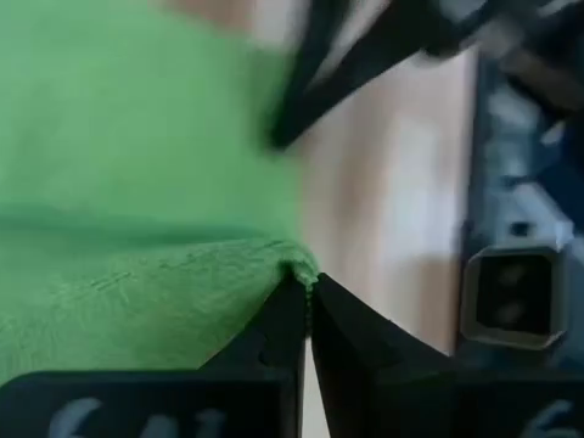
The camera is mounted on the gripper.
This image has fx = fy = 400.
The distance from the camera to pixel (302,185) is 18.3 centimetres.
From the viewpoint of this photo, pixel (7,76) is 13.2 centimetres away.
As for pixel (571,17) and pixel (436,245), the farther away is pixel (436,245).
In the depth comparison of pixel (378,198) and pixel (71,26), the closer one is pixel (71,26).
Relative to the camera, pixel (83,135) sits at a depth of 14.1 centimetres.
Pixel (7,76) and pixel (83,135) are 3.1 centimetres apart.
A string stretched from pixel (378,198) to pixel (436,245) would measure 4.3 centimetres.
